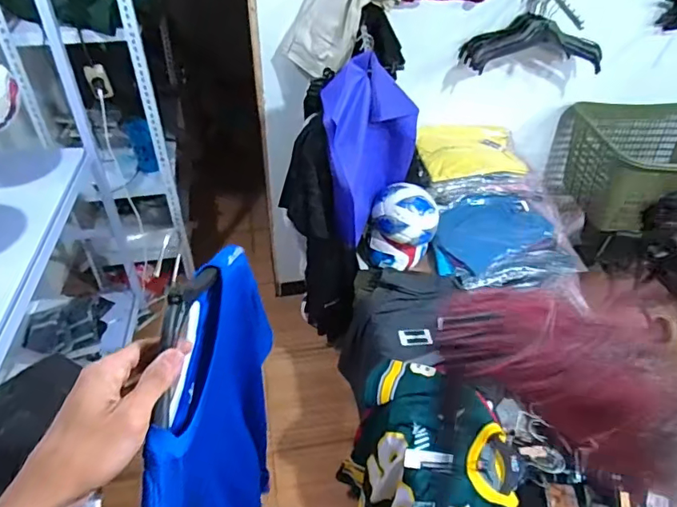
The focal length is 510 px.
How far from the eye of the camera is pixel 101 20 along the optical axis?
5.050 feet

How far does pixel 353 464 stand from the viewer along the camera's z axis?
144.3 centimetres

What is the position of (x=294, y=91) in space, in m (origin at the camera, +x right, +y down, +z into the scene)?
(-0.141, -0.516, 1.624)

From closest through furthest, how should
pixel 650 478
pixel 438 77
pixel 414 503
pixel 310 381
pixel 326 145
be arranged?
1. pixel 650 478
2. pixel 414 503
3. pixel 326 145
4. pixel 438 77
5. pixel 310 381

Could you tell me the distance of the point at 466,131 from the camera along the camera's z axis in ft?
5.77

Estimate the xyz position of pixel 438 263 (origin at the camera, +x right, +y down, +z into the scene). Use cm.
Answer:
(31.5, 3.1, 160.0)

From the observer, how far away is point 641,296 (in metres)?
1.92

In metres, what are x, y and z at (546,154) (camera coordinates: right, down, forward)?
(0.782, -0.372, 1.920)

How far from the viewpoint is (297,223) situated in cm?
146.4

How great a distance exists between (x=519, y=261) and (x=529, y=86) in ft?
2.09

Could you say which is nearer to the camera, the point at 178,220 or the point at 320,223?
the point at 320,223

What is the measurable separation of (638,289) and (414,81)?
112.9 centimetres

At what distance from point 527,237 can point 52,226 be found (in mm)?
1392

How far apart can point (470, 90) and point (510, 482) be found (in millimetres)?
1216

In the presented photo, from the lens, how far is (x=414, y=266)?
5.280 ft

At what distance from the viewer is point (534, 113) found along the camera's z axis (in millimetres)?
1822

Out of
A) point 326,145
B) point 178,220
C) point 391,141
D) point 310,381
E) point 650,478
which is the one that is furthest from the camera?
point 178,220

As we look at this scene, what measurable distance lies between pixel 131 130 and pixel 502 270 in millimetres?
1511

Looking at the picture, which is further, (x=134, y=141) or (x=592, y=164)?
(x=134, y=141)

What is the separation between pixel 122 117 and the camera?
215.3cm

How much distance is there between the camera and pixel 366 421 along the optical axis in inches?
53.13

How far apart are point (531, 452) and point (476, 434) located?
130 millimetres

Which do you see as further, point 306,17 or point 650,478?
point 306,17
